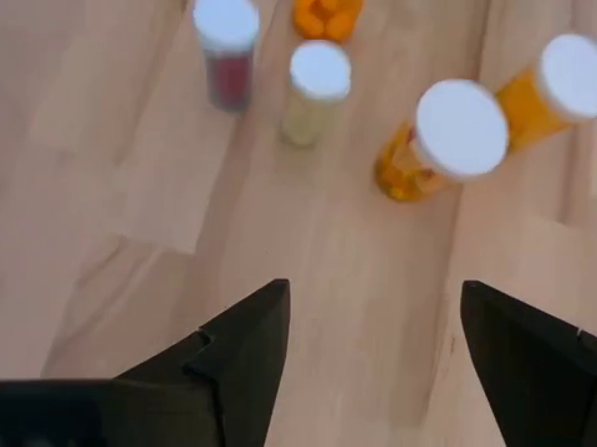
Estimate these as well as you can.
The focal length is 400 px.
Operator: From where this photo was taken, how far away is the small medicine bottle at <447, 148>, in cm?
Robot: Roughly 18 centimeters.
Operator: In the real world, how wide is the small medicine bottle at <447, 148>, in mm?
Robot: I'd estimate 40 millimeters.
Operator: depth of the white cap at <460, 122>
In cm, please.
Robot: Looks like 18 centimeters.
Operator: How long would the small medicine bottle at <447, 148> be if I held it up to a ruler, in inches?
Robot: That's around 3 inches.
